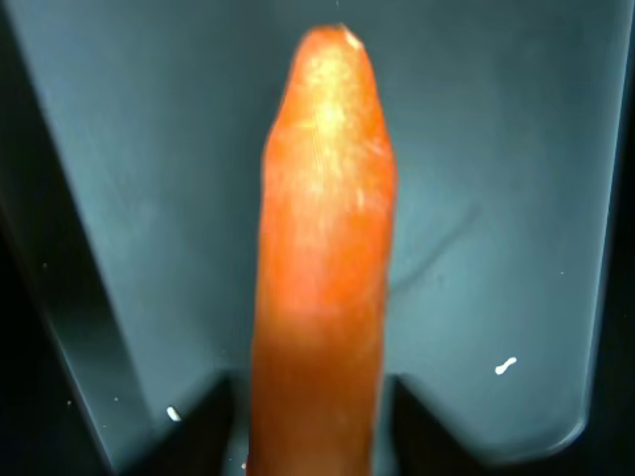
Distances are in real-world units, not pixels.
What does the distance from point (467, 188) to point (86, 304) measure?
111mm

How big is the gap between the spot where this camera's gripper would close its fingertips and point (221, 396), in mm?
24

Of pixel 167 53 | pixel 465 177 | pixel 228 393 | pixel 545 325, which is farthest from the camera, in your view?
pixel 545 325

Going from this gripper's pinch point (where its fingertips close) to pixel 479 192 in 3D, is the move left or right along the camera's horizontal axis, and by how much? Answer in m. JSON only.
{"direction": "right", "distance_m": 0.048}

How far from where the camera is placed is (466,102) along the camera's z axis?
113mm

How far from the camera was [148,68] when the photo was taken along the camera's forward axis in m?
0.10

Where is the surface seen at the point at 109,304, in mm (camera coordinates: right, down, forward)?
(-58, 19, 119)

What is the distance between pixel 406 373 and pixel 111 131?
11.3 centimetres

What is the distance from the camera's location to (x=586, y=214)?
0.425 feet

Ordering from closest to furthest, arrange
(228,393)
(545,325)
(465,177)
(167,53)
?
(228,393)
(167,53)
(465,177)
(545,325)

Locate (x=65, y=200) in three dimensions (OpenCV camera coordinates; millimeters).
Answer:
(-64, -10, 108)

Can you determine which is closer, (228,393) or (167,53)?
(228,393)

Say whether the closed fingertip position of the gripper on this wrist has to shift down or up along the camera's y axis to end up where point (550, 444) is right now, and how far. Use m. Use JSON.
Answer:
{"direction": "down", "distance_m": 0.045}

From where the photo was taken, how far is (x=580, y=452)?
160 millimetres

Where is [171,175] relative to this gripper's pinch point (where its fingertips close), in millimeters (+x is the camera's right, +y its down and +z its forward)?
(-35, -50, 14)

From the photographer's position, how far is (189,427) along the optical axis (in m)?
0.07

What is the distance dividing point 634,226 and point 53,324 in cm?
16.9

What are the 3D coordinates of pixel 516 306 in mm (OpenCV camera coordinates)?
(64, 22, 138)

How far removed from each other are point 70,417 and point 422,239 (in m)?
0.12

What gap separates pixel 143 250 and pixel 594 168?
13.0cm

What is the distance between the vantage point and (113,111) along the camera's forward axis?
0.336 ft

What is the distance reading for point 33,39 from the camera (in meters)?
0.10

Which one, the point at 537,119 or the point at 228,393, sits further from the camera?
the point at 537,119

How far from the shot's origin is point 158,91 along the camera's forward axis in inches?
4.03

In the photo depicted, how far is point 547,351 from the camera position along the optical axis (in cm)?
14.7

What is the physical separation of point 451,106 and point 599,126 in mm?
45

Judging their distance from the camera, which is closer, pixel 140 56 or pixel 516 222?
pixel 140 56
